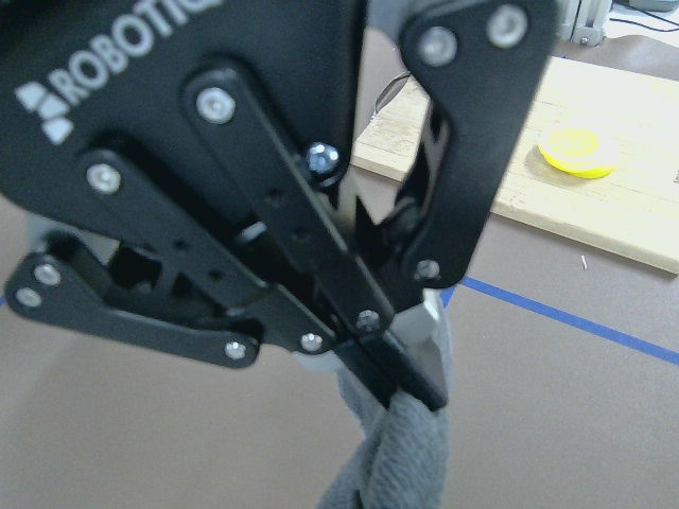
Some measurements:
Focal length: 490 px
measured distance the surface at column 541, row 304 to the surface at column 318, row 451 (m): 0.22
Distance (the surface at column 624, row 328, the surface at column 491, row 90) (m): 0.38
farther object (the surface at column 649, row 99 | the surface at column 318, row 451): surface at column 649, row 99
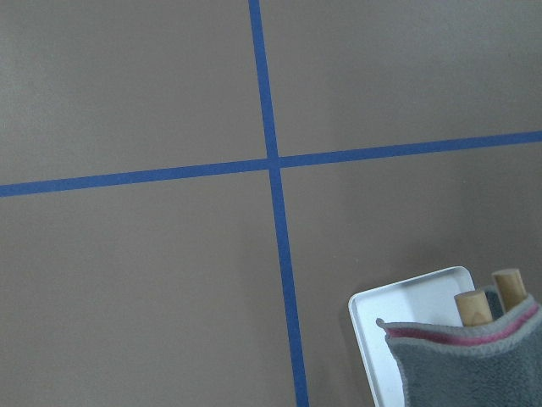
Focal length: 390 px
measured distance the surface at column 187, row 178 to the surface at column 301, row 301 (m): 0.14
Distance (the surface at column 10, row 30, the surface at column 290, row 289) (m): 0.34
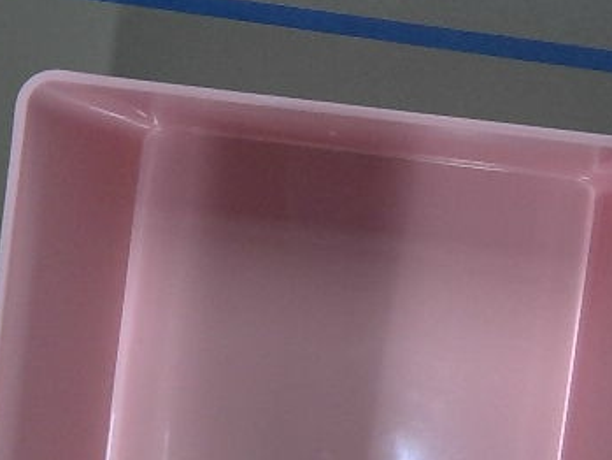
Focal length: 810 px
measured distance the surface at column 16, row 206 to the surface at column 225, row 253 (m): 0.11
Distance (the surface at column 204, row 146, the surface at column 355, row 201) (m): 0.08
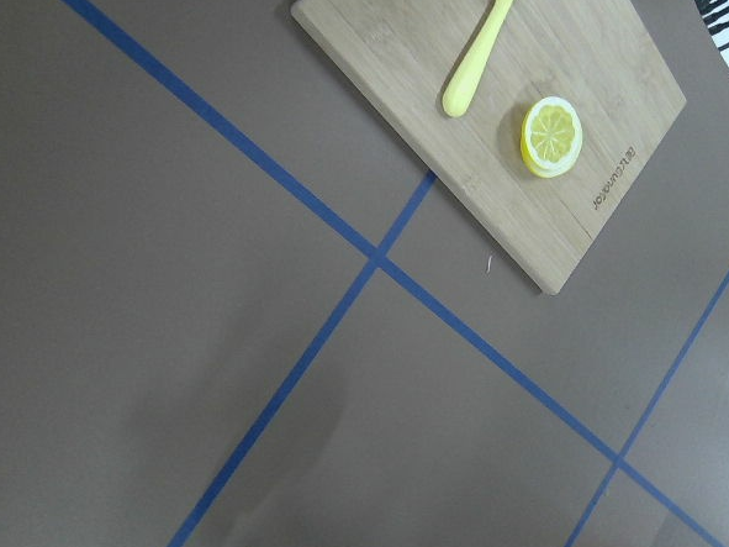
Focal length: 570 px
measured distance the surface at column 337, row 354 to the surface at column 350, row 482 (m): 0.11
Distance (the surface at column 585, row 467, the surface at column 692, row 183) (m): 0.32
